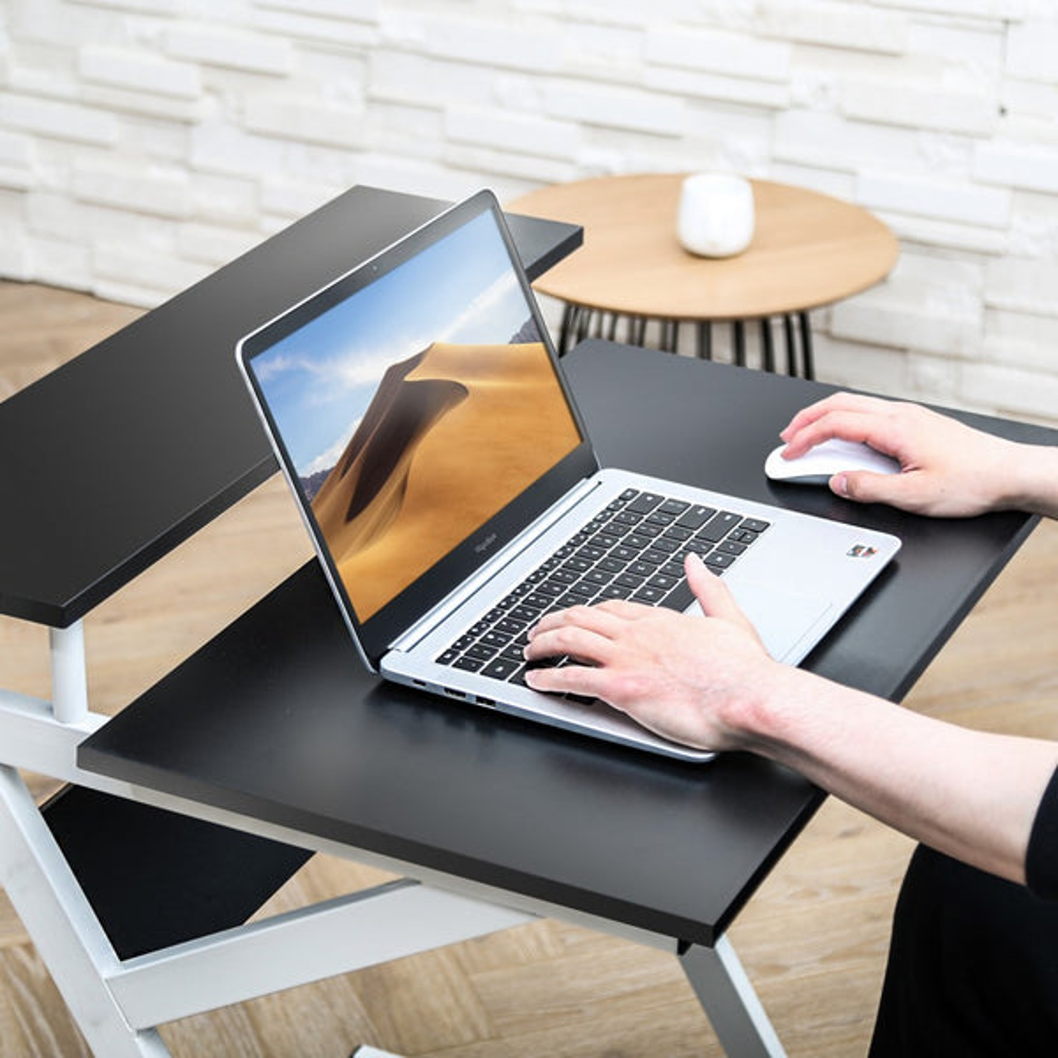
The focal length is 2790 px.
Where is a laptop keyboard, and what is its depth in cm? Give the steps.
Location: (607, 573)
Opposite edges: (438, 658), (759, 521)
Apparent size = sqrt((759 - 438)**2 + (658 - 521)**2) = 349 px
Actual size ~ 21.6 cm
Distance from the camera = focal length * actual size / apparent size = 2790 * 21.6 / 349 = 172.7 cm
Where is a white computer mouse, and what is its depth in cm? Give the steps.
Location: (827, 462)
Opposite edges: (764, 468), (894, 459)
Apparent size = sqrt((894 - 764)**2 + (468 - 459)**2) = 130 px
Actual size ~ 8.7 cm
Distance from the camera = focal length * actual size / apparent size = 2790 * 8.7 / 130 = 186.7 cm
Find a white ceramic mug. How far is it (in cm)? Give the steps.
Location: (715, 214)
Opposite edges: (713, 256), (718, 173)
Apparent size = sqrt((718 - 713)**2 + (256 - 173)**2) = 83 px
Actual size ~ 8.4 cm
Distance from the camera = focal length * actual size / apparent size = 2790 * 8.4 / 83 = 282.4 cm
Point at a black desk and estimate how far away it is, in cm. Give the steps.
Location: (529, 780)
Opposite edges: (85, 766), (1023, 540)
Apparent size = sqrt((1023 - 85)**2 + (766 - 540)**2) = 965 px
Actual size ~ 54.6 cm
Distance from the camera = focal length * actual size / apparent size = 2790 * 54.6 / 965 = 157.9 cm
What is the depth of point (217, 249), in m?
3.658
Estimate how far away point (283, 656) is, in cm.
167.3
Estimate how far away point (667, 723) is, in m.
1.549
